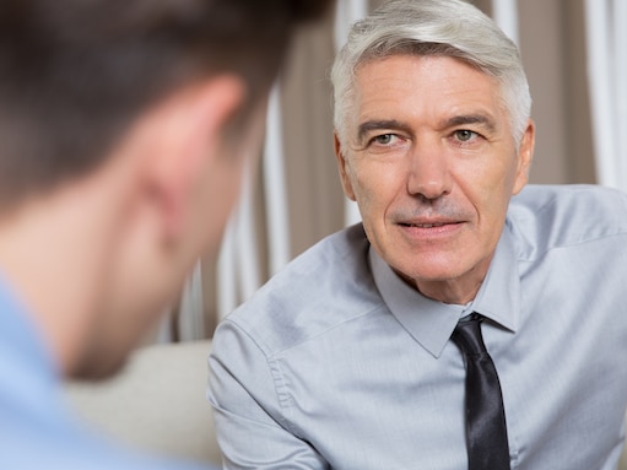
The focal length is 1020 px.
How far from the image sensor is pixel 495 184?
1.48m

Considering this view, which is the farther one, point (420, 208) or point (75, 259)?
point (420, 208)

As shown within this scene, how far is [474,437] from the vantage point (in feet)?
4.81

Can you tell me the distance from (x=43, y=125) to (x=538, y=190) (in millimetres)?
1325

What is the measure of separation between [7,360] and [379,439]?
109 centimetres

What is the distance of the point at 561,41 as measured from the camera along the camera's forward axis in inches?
90.2

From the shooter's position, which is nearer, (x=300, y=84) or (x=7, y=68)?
(x=7, y=68)

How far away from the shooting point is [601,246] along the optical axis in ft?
5.34

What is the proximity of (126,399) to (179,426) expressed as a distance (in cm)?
13

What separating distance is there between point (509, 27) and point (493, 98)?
89 cm

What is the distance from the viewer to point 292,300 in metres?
1.56

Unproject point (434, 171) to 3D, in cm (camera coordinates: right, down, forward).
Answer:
(17, -9, 144)

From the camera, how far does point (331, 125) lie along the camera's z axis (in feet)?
8.12

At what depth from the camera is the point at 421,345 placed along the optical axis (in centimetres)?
151

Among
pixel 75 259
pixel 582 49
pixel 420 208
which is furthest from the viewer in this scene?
pixel 582 49

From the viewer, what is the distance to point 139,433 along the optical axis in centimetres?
210

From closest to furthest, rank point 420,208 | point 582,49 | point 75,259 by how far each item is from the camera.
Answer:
point 75,259 < point 420,208 < point 582,49

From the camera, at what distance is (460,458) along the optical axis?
148 cm

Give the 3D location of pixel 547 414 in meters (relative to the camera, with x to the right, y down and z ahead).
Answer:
(0.35, 0.27, 1.53)

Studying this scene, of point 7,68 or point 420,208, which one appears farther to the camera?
point 420,208

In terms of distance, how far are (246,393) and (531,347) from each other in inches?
17.3

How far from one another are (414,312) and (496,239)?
0.16 m

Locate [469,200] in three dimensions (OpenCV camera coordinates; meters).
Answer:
(0.22, -0.05, 1.47)
